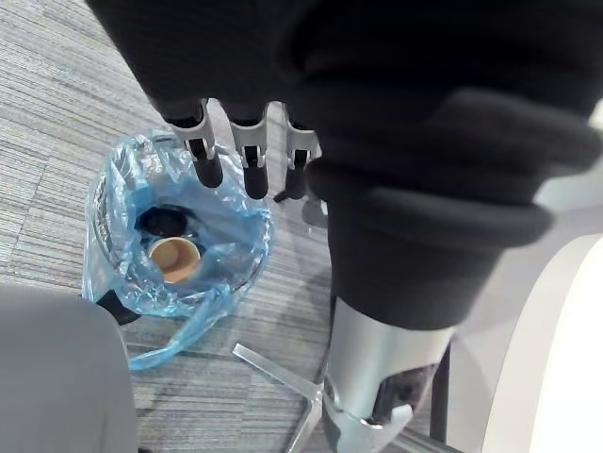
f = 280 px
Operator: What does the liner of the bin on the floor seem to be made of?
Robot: It seems to be made of thin, see-through plastic.
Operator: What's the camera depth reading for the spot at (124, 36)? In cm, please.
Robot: around 6.1 centimeters
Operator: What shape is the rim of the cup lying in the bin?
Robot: Round
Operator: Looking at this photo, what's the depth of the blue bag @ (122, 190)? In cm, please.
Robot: around 32.5 centimeters
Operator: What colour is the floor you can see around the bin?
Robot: Grey
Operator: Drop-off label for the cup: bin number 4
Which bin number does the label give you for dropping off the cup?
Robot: The label gives bin number 4.
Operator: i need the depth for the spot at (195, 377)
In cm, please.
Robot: around 56.0 centimeters
